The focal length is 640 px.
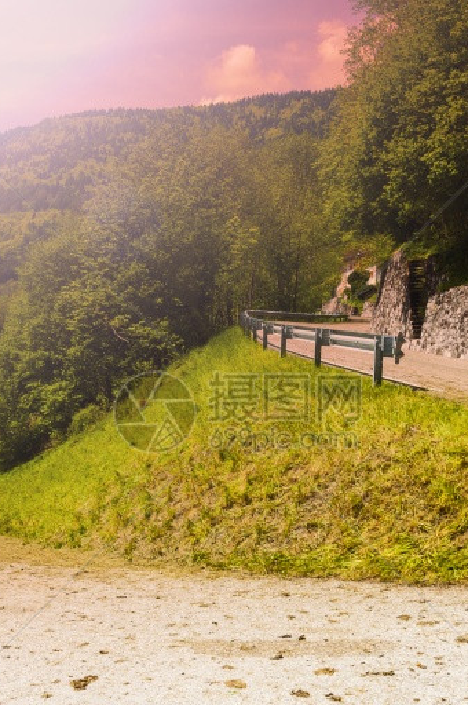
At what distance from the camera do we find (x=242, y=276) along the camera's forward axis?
4577cm

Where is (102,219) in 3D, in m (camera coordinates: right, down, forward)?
(-7.04, -6.99, 35.52)

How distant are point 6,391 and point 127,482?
22.1 metres

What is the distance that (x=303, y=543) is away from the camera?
10062 millimetres

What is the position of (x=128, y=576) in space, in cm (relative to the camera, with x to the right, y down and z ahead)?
(-179, 383, 1067)

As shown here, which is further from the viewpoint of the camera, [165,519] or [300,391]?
[300,391]

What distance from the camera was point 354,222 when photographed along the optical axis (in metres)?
37.1

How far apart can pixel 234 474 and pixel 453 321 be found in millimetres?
17415

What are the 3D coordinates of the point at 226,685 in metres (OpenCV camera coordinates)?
(-0.07, 2.93, 5.43)

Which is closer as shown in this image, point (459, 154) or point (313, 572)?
point (313, 572)

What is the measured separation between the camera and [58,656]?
257 inches

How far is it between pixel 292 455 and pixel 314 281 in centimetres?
3878

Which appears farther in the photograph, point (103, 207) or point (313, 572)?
point (103, 207)

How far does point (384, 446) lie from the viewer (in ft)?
37.2

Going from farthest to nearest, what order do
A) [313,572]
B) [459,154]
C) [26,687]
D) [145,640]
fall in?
[459,154] → [313,572] → [145,640] → [26,687]

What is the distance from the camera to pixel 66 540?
15225mm

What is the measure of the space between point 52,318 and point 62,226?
26.7 ft

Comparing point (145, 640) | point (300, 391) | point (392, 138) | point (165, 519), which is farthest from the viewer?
point (392, 138)

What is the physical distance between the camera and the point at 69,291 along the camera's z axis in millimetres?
33769

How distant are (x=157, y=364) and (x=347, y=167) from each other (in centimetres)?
1483

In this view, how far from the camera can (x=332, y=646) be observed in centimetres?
620

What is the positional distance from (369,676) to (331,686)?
0.37m

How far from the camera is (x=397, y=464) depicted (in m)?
10.6
